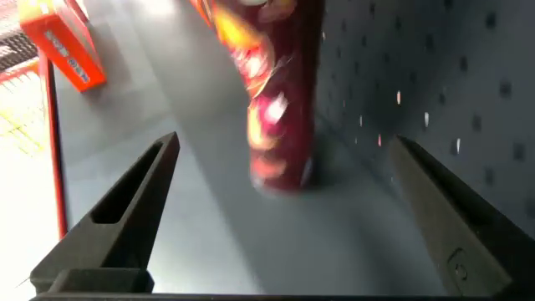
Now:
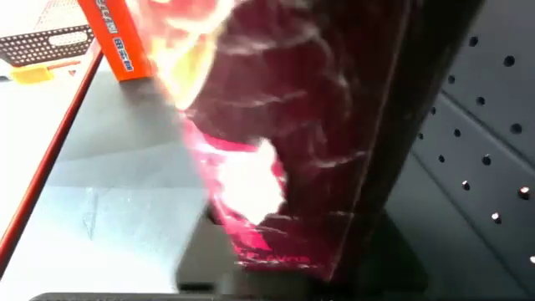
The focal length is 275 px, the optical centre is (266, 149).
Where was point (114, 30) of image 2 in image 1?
[67, 54]
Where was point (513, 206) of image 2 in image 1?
[347, 116]
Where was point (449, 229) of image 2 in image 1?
[327, 138]
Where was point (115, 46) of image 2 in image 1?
[70, 65]
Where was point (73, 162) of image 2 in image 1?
[76, 161]
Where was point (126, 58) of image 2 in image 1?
[82, 72]
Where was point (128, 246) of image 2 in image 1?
hidden
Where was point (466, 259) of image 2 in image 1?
[336, 151]
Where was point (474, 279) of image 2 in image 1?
[339, 160]
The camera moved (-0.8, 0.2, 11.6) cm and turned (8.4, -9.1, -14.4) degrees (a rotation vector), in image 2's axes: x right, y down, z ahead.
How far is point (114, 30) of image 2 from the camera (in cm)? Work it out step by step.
Match in image 1: (67, 54)
Lens distortion: small
Corrected for the turn = (67, 54) rotated by (-8.4, 9.1, 14.4) degrees = (154, 68)
Shift in x = 154 - 114 = 40 px
Pixels from centre = 154 - 266 = -112 px
Depth = (focal length * move right - pixels from centre * move ahead) / shift = (275 * (-0.8) - (-112) * 11.6) / 40 = (-220 - (-1299.2)) / 40 = 1079.2 / 40 = 27.0 cm
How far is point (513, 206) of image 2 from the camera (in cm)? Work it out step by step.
Match in image 1: (347, 116)
Lens distortion: small
Corrected for the turn = (347, 116) rotated by (-8.4, 9.1, 14.4) degrees = (398, 184)
Shift in x = 398 - 513 = -115 px
Pixels from centre = 398 - 266 = 132 px
Depth = (focal length * move right - pixels from centre * move ahead) / shift = (275 * (-0.8) - 132 * 11.6) / (-115) = (-220 - 1531.2) / (-115) = -1751.2 / (-115) = 15.2 cm
